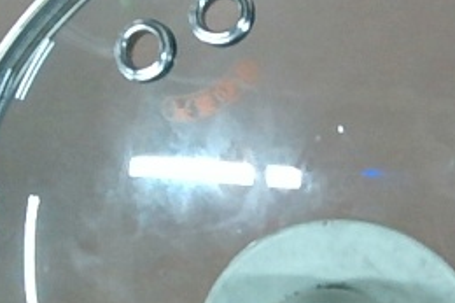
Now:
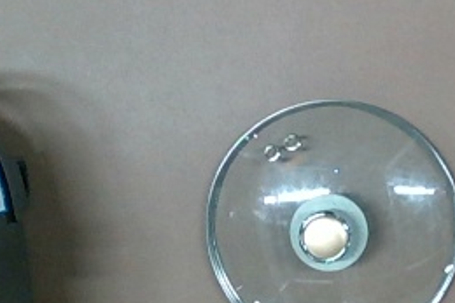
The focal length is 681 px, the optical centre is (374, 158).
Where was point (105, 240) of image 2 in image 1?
out of view
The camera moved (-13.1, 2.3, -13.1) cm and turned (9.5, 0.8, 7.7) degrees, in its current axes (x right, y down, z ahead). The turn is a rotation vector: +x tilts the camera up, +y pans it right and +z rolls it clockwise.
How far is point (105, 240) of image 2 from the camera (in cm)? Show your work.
Match in image 1: out of view, so can't triangulate
Estimated depth ≈ 65.4 cm
